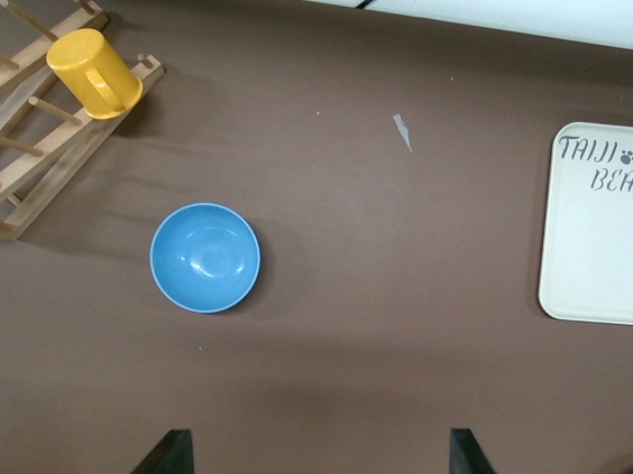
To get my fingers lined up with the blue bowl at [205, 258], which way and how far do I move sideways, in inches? 7.0 in left to line up with the blue bowl at [205, 258].
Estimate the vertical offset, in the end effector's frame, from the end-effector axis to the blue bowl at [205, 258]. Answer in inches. The gripper's vertical error to the blue bowl at [205, 258], expressed in its own frame, is 1.8 in up.
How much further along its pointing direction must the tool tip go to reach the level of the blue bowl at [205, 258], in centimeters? Looks like 40.8 cm.
